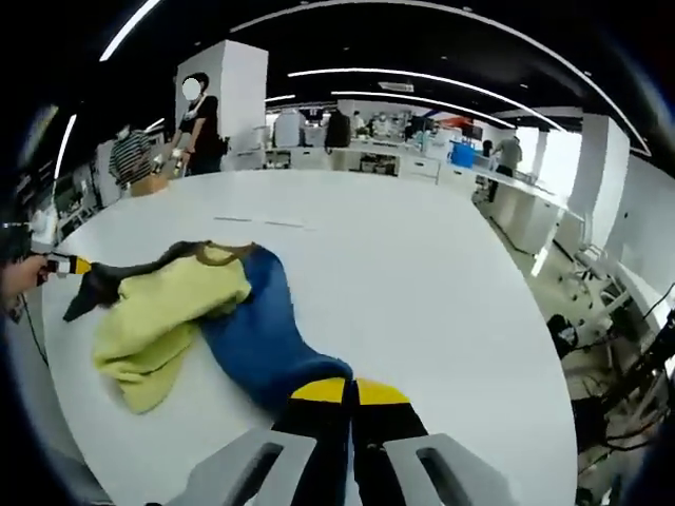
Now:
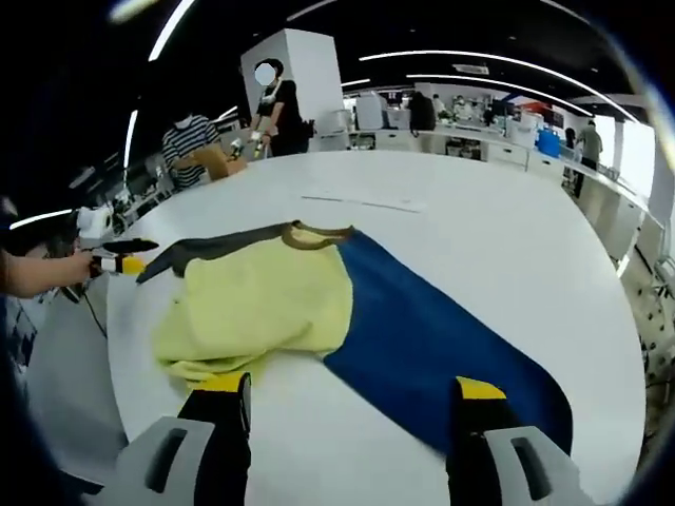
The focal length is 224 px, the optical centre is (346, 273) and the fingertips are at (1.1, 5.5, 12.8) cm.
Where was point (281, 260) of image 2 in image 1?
[194, 275]
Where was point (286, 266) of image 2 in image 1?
[198, 280]
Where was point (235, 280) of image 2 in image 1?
[158, 294]
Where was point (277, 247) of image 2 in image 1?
[192, 263]
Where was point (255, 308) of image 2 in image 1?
[175, 316]
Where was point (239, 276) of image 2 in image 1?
[161, 290]
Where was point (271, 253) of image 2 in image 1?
[186, 269]
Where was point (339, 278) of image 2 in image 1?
[241, 290]
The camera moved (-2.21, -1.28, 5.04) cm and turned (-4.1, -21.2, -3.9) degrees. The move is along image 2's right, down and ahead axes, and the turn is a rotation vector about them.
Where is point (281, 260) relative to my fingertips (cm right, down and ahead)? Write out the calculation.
Match in image 1: (194, 275)
Lens distortion: too large to triangulate
Depth ~ 28.7 cm
Right of the camera ~ -8.7 cm
Down from the camera ~ -1.7 cm
Offset = (right, down, depth) - fingertips = (-8.7, -1.7, 28.7) - (1.1, 5.5, 12.8) = (-9.8, -7.2, 15.9) cm
Would the fingertips close on that exact spot? no
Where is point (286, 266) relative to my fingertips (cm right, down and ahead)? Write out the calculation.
Match in image 1: (198, 280)
Lens distortion: too large to triangulate
Depth ~ 27.5 cm
Right of the camera ~ -7.6 cm
Down from the camera ~ -0.9 cm
Offset = (right, down, depth) - fingertips = (-7.6, -0.9, 27.5) - (1.1, 5.5, 12.8) = (-8.7, -6.4, 14.7) cm
Would the fingertips close on that exact spot? no
